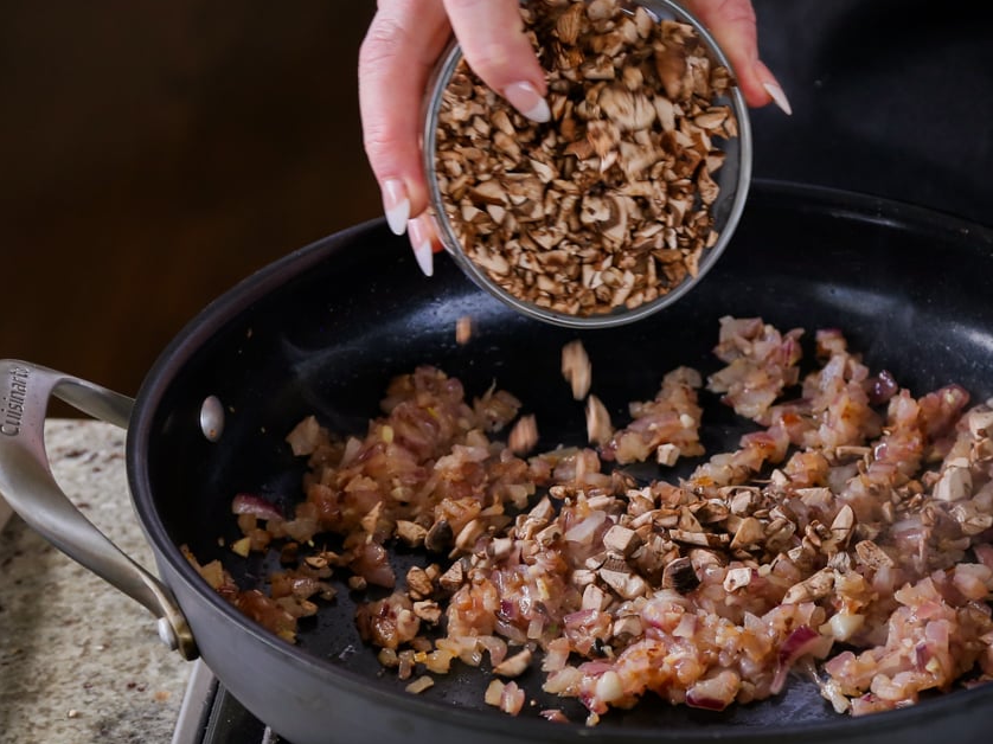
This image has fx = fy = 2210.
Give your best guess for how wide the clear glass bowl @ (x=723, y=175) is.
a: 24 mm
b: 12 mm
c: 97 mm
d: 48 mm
c
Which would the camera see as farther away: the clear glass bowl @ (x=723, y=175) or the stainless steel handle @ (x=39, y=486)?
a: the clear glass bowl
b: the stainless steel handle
a
